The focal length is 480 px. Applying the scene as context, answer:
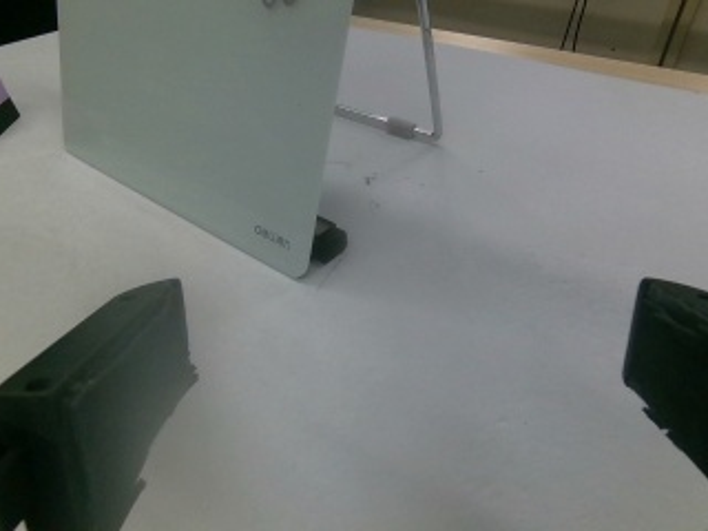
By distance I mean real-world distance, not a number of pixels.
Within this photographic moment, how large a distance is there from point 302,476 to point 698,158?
289 mm

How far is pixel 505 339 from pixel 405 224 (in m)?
0.082

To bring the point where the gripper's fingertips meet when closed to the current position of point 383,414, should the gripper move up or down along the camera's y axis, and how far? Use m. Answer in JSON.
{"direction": "down", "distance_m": 0.043}

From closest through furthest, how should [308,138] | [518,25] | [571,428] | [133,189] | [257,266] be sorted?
[571,428] → [308,138] → [257,266] → [133,189] → [518,25]

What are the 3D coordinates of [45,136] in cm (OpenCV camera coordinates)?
(-21.3, -8.9, 33.3)

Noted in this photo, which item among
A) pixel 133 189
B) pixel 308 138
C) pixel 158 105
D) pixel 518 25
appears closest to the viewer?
pixel 308 138

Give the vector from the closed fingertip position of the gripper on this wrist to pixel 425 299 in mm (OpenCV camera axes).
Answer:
(19, 8, 88)

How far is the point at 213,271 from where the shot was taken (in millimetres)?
218

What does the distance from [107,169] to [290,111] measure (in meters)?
0.153

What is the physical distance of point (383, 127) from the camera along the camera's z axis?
32.2 cm

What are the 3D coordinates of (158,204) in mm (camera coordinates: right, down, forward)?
(-105, -33, 261)

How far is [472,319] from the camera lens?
7.50 inches

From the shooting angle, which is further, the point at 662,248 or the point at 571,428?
the point at 662,248

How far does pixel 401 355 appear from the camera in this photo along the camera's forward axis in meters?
0.178

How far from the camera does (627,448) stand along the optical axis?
147 mm

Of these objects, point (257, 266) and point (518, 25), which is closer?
point (257, 266)

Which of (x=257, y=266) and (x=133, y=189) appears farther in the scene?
(x=133, y=189)

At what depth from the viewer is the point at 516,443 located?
150 millimetres

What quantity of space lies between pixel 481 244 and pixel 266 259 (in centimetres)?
10.0

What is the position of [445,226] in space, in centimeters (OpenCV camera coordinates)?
(4.6, -1.9, 23.8)

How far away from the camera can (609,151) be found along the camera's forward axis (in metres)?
0.290

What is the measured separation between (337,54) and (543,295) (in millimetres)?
126

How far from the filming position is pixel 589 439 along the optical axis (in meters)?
0.150

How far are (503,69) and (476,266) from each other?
0.254 m

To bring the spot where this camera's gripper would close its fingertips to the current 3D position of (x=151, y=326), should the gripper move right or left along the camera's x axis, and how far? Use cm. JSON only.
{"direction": "left", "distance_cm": 4.2}

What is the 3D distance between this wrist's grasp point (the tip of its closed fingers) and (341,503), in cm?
6.9

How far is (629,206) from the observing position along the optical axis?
9.71 inches
